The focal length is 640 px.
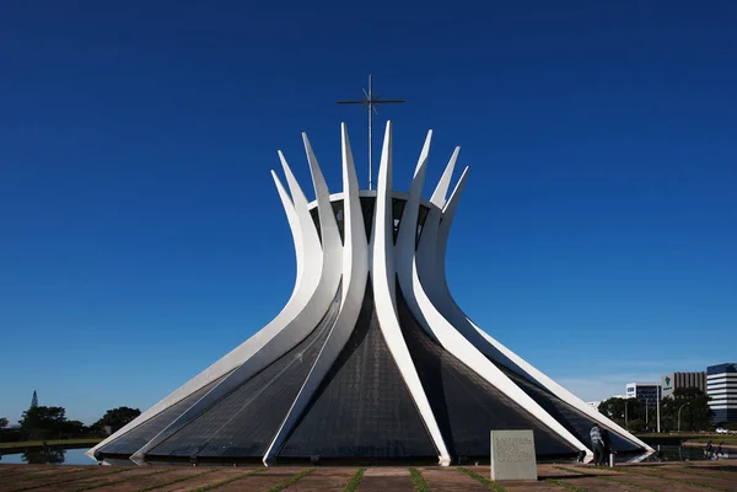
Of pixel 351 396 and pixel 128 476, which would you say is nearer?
pixel 128 476

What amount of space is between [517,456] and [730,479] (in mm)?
4671

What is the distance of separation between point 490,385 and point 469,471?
976 centimetres

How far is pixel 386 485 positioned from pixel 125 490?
5.22m

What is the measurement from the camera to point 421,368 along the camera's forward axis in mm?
25203

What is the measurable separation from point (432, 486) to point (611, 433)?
14.7m

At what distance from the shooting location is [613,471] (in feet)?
50.6

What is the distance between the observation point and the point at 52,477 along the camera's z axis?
48.2ft

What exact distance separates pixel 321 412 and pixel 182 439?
193 inches

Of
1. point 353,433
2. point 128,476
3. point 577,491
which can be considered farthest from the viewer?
point 353,433

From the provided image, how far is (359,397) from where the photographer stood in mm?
23062

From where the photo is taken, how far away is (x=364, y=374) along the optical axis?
81.0ft

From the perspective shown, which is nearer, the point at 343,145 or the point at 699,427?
the point at 343,145

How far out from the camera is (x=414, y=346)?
26.9m

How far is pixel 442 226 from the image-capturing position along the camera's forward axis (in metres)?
32.6

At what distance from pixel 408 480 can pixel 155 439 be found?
476 inches

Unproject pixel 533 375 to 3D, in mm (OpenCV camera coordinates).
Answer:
(7328, 5748, 28250)

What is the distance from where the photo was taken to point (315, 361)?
25.8m

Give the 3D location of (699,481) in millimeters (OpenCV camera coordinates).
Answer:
(7004, 4977, 13477)

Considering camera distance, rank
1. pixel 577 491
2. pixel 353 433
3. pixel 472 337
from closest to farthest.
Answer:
pixel 577 491 → pixel 353 433 → pixel 472 337

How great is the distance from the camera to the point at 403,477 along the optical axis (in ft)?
46.1

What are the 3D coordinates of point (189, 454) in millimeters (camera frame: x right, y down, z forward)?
(-5862, 6829, 20891)

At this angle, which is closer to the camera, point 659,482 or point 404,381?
point 659,482
